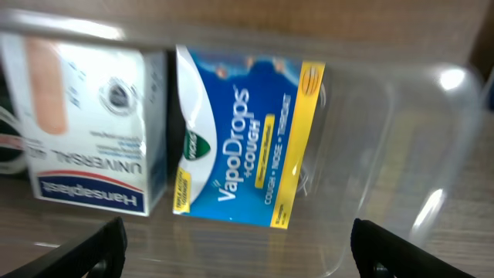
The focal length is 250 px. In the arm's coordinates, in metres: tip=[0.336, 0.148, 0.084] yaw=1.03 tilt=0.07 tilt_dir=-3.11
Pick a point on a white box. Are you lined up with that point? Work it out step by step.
White box: at (88, 87)
Going straight down, the gripper lands at: (249, 156)
Gap right in the picture ≈ -0.090 m
Gap up in the picture ≈ 0.043 m
Picture right, in the arm's axes = (cos(yaw), sin(yaw)) = (cos(1.03), sin(1.03)) = (0.515, 0.857)
Picture up, in the arm's axes = (-sin(yaw), cos(yaw)) = (-0.857, 0.515)
Move = gap right · picture right + gap up · picture up = -0.090 · (0.515, 0.857) + 0.043 · (-0.857, 0.515) = (-0.083, -0.055) m
Goal = tip + move = (0.336, 0.148) + (-0.083, -0.055) = (0.253, 0.093) m
Length of the move = √((-0.083)² + (-0.055)²) = 0.100 m
Lined up (within 0.02 m)? 0.100 ≥ 0.02, so no
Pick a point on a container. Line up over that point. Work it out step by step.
Container: at (395, 134)
Going straight down, the gripper lands at: (249, 156)
Gap right in the picture ≈ 0.103 m
Gap up in the picture ≈ 0.005 m
Picture right, in the arm's axes = (cos(yaw), sin(yaw)) = (cos(1.03), sin(1.03)) = (0.515, 0.857)
Picture up, in the arm's axes = (-sin(yaw), cos(yaw)) = (-0.857, 0.515)
Move = gap right · picture right + gap up · picture up = 0.103 · (0.515, 0.857) + 0.005 · (-0.857, 0.515) = (0.049, 0.091) m
Goal = tip + move = (0.336, 0.148) + (0.049, 0.091) = (0.385, 0.239) m
Length of the move = √(0.049² + 0.091²) = 0.103 m
Lined up before moving (within 0.02 m)? 0.103 ≥ 0.02, so no
